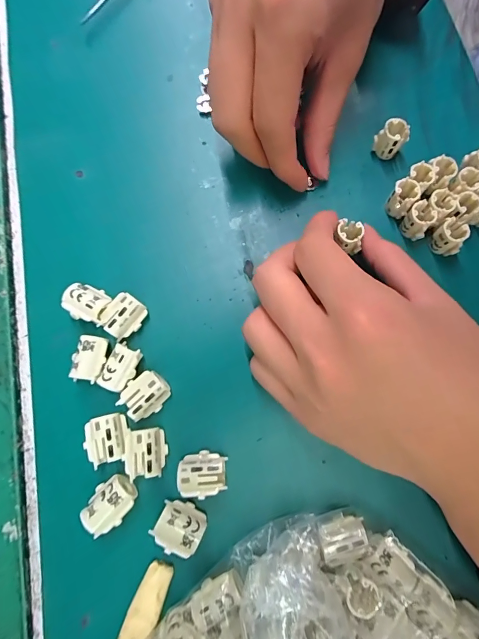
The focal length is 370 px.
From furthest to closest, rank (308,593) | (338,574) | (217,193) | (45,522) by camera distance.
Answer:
(217,193) > (45,522) > (338,574) > (308,593)

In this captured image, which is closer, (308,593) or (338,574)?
(308,593)

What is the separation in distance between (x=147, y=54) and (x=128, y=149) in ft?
0.239

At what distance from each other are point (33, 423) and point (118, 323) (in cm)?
6.6

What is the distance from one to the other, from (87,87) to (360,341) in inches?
9.34

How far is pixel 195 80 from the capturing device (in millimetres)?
232

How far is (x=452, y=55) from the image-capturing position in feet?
0.716

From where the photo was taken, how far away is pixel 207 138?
0.226 metres

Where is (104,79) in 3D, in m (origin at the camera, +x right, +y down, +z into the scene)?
(-0.088, -0.160, 0.237)

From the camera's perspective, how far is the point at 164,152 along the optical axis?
229 millimetres

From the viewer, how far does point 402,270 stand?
0.177 meters

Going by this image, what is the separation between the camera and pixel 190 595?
0.587 feet

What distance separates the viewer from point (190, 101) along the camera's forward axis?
23.1 cm

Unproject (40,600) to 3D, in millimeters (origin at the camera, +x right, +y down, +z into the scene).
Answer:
(-89, 126, 188)

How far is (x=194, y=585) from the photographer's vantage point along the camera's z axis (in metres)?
0.182

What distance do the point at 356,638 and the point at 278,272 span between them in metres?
0.157

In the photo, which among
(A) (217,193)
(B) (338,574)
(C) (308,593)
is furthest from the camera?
(A) (217,193)

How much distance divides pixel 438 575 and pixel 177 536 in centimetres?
12.2

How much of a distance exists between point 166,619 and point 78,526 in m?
0.057

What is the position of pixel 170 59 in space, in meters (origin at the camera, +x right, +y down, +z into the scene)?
(-0.046, -0.176, 0.237)

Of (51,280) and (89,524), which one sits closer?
(89,524)

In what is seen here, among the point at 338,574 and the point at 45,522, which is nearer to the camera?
the point at 338,574

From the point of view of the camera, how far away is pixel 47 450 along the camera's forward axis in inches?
7.88
